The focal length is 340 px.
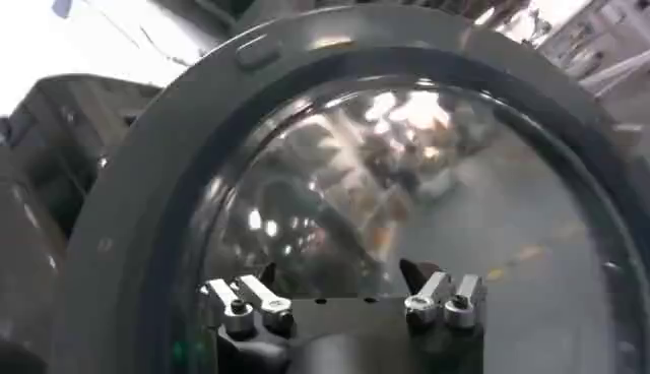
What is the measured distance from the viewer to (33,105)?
0.436 metres

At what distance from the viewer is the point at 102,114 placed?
0.454m

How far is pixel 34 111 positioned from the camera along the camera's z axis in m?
0.433

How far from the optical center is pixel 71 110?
43.4cm

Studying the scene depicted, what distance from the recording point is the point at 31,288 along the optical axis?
254 millimetres

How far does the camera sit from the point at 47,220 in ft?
0.993

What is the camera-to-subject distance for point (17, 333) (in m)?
0.220

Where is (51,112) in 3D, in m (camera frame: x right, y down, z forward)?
(-0.358, -0.103, 0.434)

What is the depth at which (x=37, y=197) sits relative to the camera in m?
0.309

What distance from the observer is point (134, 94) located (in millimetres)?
549
